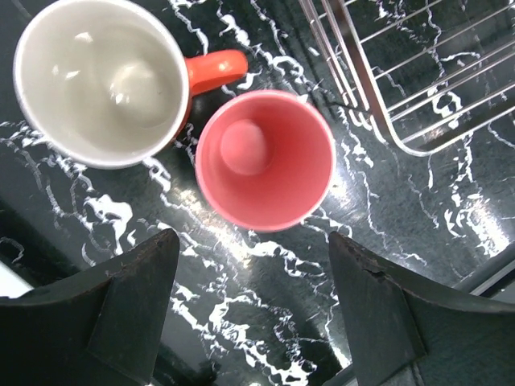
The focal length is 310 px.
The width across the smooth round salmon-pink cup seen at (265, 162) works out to 7.7 cm.
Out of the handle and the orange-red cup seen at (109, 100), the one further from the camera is the orange-red cup.
